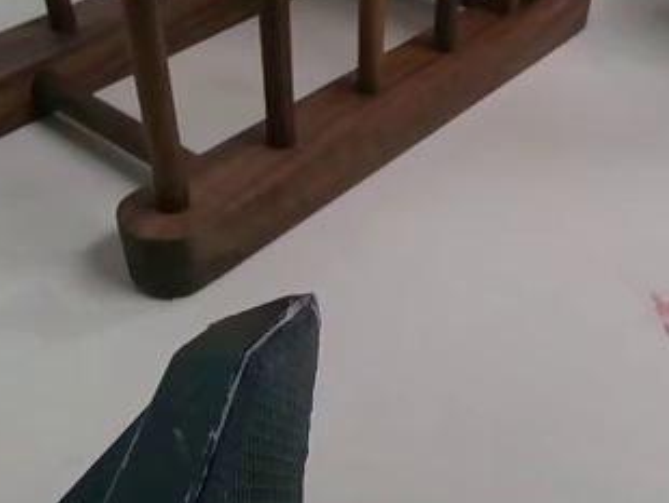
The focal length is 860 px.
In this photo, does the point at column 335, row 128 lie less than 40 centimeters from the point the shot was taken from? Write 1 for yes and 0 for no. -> 1
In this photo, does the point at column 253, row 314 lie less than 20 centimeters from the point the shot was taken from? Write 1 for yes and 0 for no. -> 1
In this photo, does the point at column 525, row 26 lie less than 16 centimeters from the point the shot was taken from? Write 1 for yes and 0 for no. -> 0
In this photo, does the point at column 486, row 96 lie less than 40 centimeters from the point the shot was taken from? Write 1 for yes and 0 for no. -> 1
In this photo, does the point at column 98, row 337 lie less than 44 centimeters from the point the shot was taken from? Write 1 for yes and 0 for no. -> 1
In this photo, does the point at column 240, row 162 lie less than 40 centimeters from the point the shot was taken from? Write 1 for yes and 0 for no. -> 1
